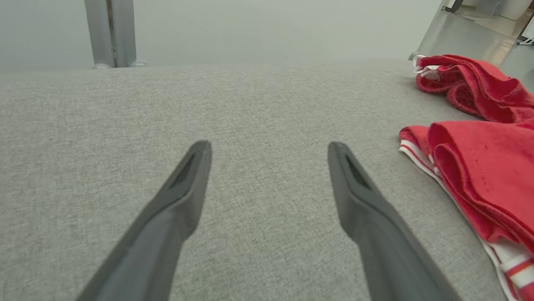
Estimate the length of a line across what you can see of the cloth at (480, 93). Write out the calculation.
Actual size ≈ 5.9 cm
Edges: (470, 113), (494, 66)
Size in pixels = sqrt((494 - 470)^2 + (113 - 66)^2) = 53 px
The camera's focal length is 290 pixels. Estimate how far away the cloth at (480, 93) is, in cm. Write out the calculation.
Depth = focal length * actual size / size in pixels = 290 * 5.9 / 53 = 32.3 cm
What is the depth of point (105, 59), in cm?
55.5
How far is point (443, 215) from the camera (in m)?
0.199
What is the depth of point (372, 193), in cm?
8.0
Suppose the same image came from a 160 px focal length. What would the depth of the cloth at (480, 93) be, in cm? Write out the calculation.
Depth = focal length * actual size / size in pixels = 160 * 5.9 / 53 = 17.8 cm
